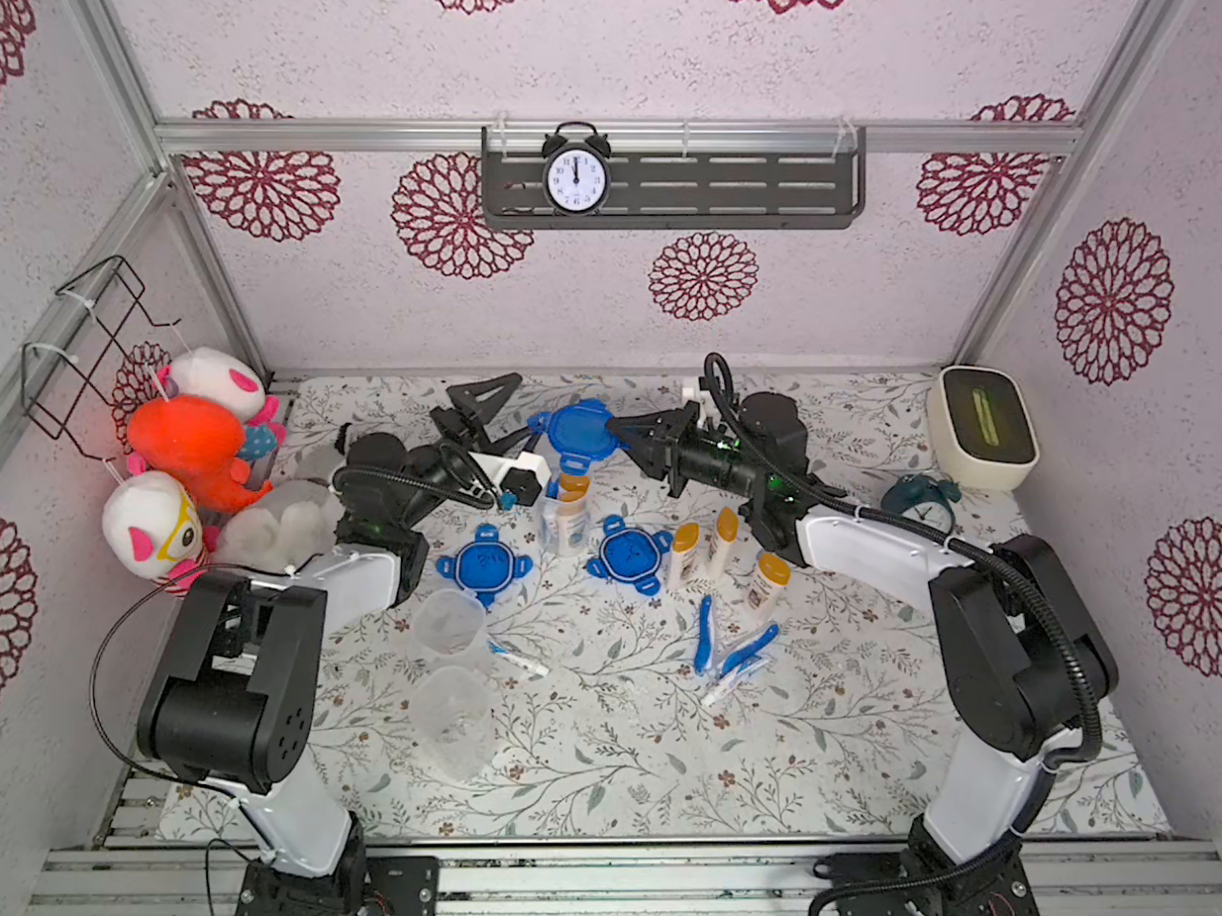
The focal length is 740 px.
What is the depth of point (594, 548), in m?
1.026
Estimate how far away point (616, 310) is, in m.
1.208
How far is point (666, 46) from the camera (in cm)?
88.2
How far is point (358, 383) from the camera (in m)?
1.233
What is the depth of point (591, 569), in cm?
100.2
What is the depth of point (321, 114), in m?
0.941
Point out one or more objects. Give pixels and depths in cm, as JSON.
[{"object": "left blue container lid", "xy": [487, 566], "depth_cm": 101.2}, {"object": "lower middle blue lid", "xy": [633, 556], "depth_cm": 102.0}, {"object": "black alarm clock on shelf", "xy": [577, 155], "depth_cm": 91.0}]
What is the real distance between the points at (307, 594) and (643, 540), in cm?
59.2
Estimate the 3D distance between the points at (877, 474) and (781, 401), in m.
0.466
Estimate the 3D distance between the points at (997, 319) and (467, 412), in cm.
89.7
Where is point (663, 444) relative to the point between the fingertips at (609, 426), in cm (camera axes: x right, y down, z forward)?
5.4, 2.1, -8.0
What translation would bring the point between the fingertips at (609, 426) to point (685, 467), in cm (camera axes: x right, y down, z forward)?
8.0, 4.6, -6.2
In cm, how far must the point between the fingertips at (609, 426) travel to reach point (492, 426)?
15.3
